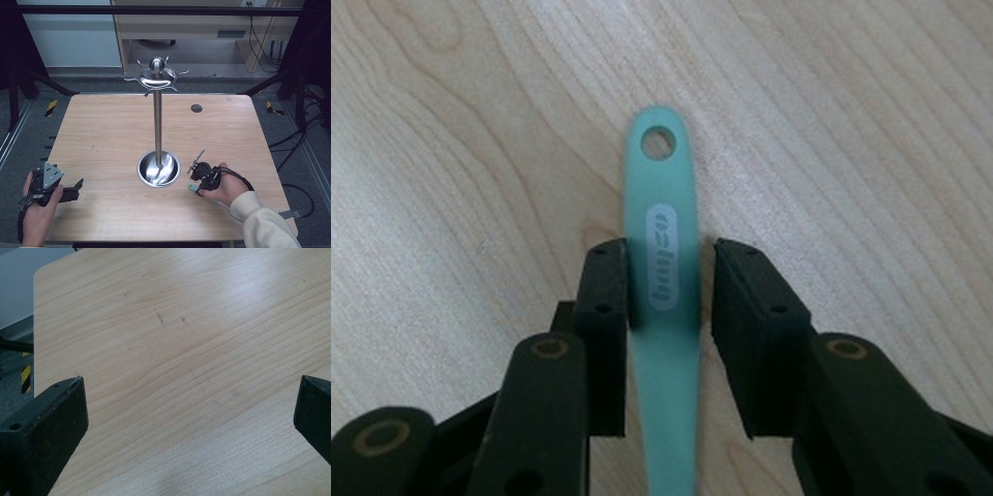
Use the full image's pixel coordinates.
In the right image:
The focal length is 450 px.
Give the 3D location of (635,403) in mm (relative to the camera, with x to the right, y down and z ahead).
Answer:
(-6, 36, 104)

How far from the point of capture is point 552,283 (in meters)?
0.112

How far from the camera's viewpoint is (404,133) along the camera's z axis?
106mm

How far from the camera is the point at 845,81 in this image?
0.110 meters

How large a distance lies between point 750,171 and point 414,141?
82mm

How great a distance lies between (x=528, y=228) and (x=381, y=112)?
45 millimetres

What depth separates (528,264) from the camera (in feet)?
0.364

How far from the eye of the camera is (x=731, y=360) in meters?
0.086

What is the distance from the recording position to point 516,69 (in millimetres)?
106

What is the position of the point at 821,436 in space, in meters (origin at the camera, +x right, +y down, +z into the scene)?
(0.023, 0.027, 0.066)

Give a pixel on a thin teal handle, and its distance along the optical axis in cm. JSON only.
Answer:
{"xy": [664, 267], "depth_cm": 9.0}

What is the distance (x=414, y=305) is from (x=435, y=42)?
65 mm

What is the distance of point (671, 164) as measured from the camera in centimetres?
9.3

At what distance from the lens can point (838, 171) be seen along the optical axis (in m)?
0.113

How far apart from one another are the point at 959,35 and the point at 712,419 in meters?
0.112
